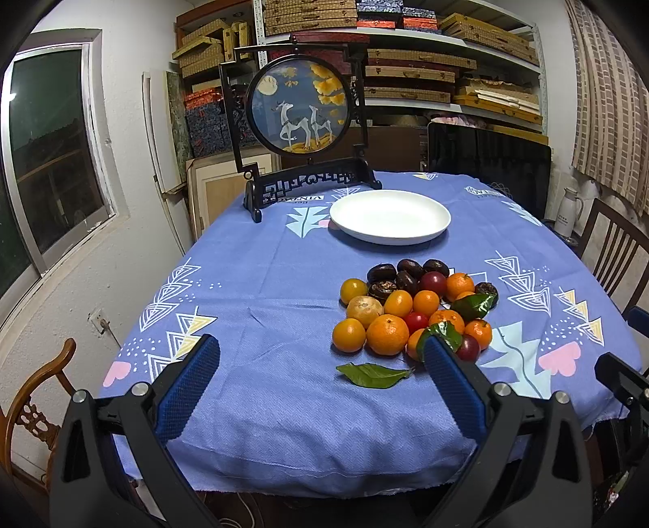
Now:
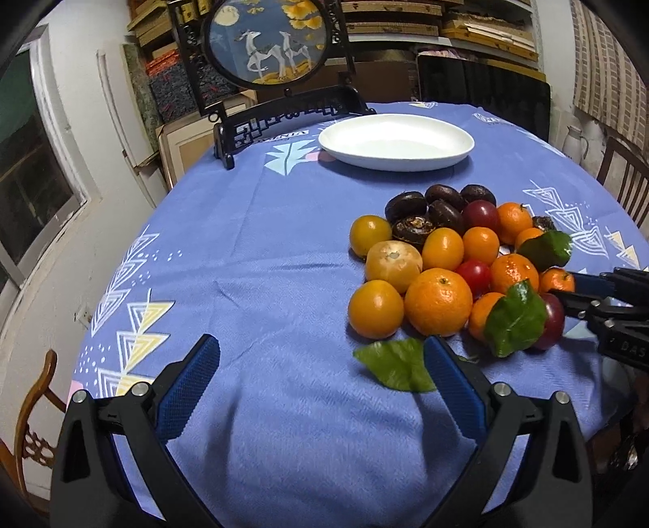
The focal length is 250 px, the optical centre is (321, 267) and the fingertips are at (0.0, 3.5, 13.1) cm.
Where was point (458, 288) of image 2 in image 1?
[398, 326]
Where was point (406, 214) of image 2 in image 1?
[380, 279]
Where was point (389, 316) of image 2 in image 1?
[355, 338]
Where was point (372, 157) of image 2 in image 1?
[366, 234]
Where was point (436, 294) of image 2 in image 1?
[383, 328]
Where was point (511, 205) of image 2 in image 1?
[458, 275]
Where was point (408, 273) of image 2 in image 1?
[372, 316]
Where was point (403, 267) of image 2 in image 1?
[369, 312]
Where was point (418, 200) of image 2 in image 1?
[389, 270]
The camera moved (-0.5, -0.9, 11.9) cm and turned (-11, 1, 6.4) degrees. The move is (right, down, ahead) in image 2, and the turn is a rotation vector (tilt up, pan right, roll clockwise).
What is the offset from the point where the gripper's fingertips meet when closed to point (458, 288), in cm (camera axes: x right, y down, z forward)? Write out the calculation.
Match in image 1: (398, 326)
Lens distortion: too large to triangulate
Estimated depth ≈ 13.8 cm
Right of the camera ≈ 8.5 cm
Down from the camera ≈ 1.3 cm
Offset = (right, down, depth) - fingertips = (8.5, 1.3, 13.8) - (0.0, 3.5, 13.1) = (8.5, -2.2, 0.7) cm
Between the fingers? no
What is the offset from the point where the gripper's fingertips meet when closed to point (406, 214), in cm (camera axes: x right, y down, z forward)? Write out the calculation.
Match in image 1: (380, 279)
Lens distortion: too large to triangulate
Estimated depth ≈ 21.7 cm
Right of the camera ≈ 7.9 cm
Down from the camera ≈ -4.9 cm
Offset = (right, down, depth) - fingertips = (7.9, -4.9, 21.7) - (0.0, 3.5, 13.1) = (7.9, -8.4, 8.6) cm
Between the fingers? no
